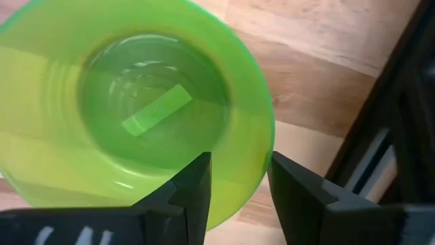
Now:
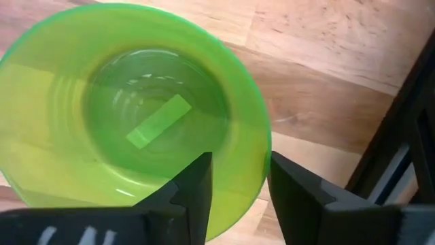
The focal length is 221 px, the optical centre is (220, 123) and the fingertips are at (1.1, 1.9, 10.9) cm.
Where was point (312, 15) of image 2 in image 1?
out of view
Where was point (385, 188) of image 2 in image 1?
[363, 173]
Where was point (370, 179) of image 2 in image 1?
[350, 163]
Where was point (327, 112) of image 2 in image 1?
[309, 94]
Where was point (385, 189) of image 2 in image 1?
[363, 175]
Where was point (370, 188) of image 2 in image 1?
[349, 174]
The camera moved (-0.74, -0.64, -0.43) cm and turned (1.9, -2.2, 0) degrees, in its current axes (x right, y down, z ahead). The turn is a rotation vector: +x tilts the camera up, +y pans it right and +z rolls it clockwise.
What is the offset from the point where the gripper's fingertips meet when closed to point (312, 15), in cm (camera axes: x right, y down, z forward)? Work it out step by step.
Same point in image 1: out of view, so can't triangulate
Estimated depth ~ 12.0 cm
Right of the camera = (x - centre x) * depth / focal length = (312 - 220) * 12.0 / 221 = 5.0 cm
Down from the camera = (y - centre y) * depth / focal length = (15 - 123) * 12.0 / 221 = -5.9 cm
From the fingertips = (right, down, depth) - fingertips = (5.0, -5.9, 12.0) - (1.1, 1.9, 10.9) = (3.9, -7.8, 1.1) cm
If I closed now, would that point be between the fingertips? no
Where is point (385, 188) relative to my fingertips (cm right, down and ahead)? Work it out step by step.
Same point in image 1: (363, 173)
Lens distortion: small
Corrected for the turn = (363, 173) rotated by (-1.9, 2.2, 0) degrees = (377, 182)
Disparity in x = 377 - 385 = -8 px, too small to triangulate
Estimated depth ~ 13.7 cm
Right of the camera = (x - centre x) * depth / focal length = (385 - 220) * 13.7 / 221 = 10.2 cm
Down from the camera = (y - centre y) * depth / focal length = (188 - 123) * 13.7 / 221 = 4.0 cm
From the fingertips = (right, down, depth) - fingertips = (10.2, 4.0, 13.7) - (1.1, 1.9, 10.9) = (9.1, 2.1, 2.8) cm
If I closed now, would that point be between the fingertips? no
